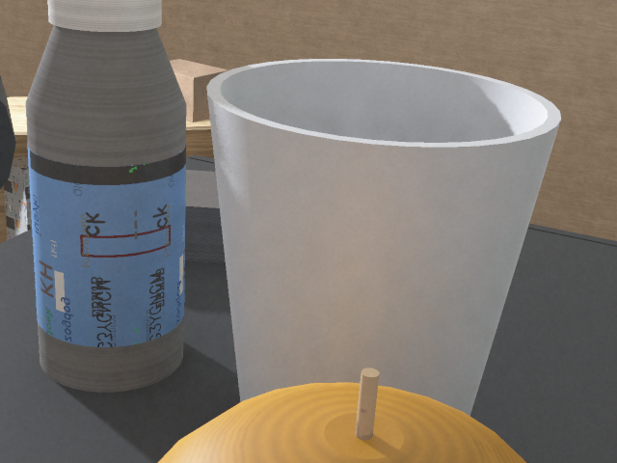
Is point [188, 177] less than 200 millimetres from the camera?
no
camera to the bottle seen at [107, 197] distance pls
about 246 millimetres
Camera distance of the cup seen at [372, 219]?
about 185 millimetres
depth check: point [549, 8] beyond point [149, 3]?
yes
Distance, the cup seen at [372, 219] to point [139, 102]?
about 87 millimetres
What's the camera's distance to point [131, 177]?
about 246 millimetres
